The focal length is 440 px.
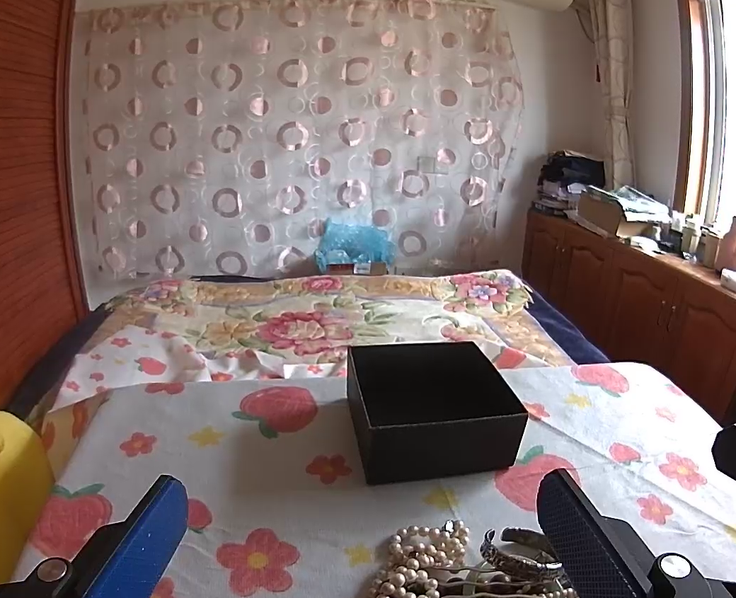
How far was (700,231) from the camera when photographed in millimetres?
1465

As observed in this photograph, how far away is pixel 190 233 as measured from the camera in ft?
6.72

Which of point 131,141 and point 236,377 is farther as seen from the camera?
point 131,141

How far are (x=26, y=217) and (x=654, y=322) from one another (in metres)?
2.05

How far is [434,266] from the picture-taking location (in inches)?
90.47

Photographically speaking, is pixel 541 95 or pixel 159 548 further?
pixel 541 95

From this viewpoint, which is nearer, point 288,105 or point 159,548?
point 159,548

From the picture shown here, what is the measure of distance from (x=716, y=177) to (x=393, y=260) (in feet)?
5.71

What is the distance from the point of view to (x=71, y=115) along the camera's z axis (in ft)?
5.56

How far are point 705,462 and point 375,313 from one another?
3.497 feet

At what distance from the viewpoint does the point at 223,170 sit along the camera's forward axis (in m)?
1.98

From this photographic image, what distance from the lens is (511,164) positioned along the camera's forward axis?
220.0 cm

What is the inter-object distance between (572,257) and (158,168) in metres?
2.05

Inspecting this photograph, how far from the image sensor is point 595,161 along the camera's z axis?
2.02m

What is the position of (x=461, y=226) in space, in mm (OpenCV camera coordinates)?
(488, -391, 2250)

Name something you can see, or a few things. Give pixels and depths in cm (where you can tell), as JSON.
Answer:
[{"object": "floral bedspread", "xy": [322, 315], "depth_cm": 132.1}, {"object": "open black box", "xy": [432, 415]}, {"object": "strawberry-print cloth", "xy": [279, 587], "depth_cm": 21.9}]

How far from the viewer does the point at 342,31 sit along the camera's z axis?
1846 mm

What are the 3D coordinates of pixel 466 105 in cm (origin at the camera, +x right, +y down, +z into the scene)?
(50.0, -100.7, 204.7)
